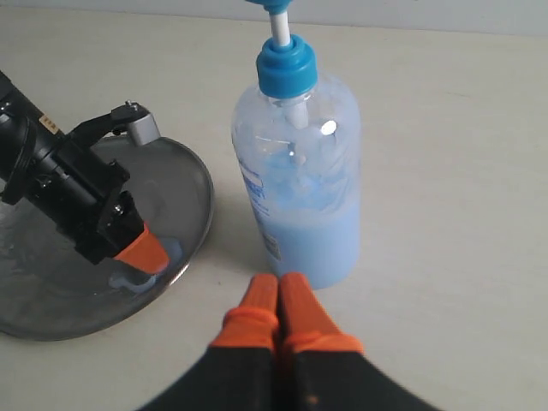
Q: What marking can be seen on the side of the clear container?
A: A printed label with blue and white areas is partly visible on its left side.
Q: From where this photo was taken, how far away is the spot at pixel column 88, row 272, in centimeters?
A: 43.1 cm
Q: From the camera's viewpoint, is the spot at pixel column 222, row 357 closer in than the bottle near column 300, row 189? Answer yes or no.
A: yes
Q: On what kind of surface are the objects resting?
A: A plain, light beige surface.
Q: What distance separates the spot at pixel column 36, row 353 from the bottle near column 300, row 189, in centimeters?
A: 29.7 cm
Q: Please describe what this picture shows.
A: A clear pump bottle holding pale blue liquid stands in front of a gripper with orange fingertips, while another black device with an orange tip reaches over a round dark grey dish on the left.
